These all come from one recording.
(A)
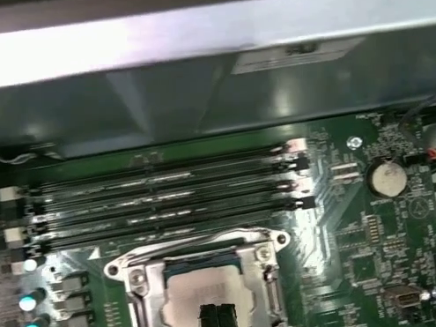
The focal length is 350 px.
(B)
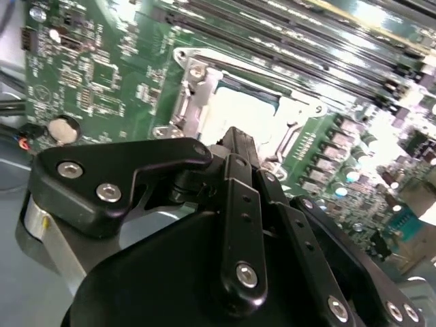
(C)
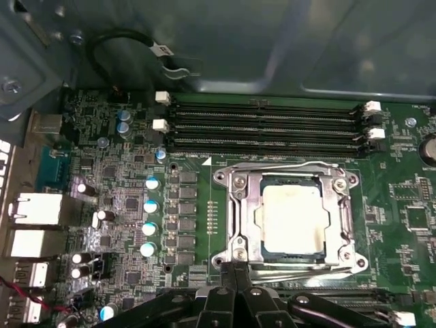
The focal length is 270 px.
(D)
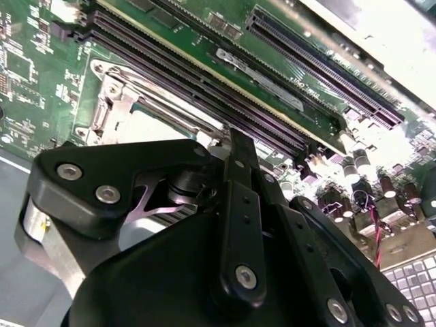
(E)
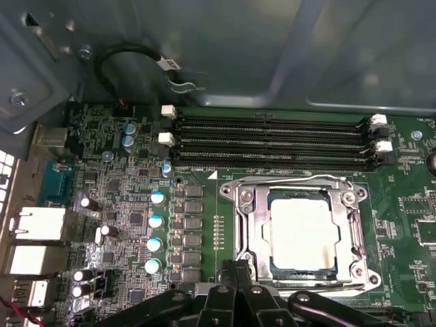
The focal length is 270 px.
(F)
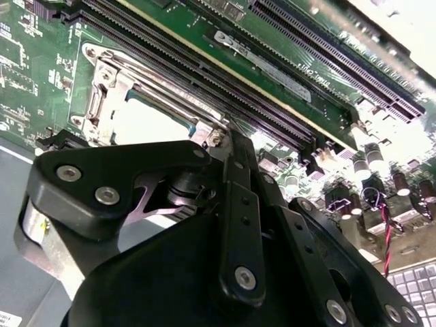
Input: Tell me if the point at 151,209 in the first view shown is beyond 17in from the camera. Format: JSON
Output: {"value": false}
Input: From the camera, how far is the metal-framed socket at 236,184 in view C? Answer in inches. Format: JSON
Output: {"value_in": 7.1}
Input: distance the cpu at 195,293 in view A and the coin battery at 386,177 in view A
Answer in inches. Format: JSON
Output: {"value_in": 4.8}
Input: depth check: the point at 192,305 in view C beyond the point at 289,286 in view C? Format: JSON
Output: {"value": false}
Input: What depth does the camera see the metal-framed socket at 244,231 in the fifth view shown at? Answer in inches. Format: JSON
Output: {"value_in": 6.7}
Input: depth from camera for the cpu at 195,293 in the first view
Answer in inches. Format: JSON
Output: {"value_in": 7.1}
